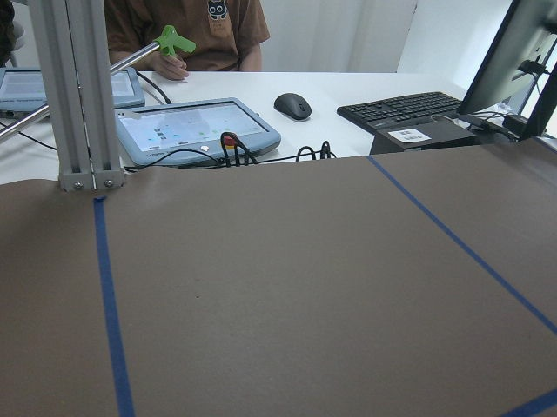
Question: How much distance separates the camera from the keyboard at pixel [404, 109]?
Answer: Roughly 1.081 meters.

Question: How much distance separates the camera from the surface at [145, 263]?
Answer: Roughly 0.417 meters.

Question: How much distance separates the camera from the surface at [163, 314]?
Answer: Roughly 0.372 meters.

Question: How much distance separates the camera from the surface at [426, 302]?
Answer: Roughly 0.430 meters.

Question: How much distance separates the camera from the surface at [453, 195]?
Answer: Roughly 0.611 meters.

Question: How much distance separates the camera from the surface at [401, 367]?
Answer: Roughly 0.365 meters.

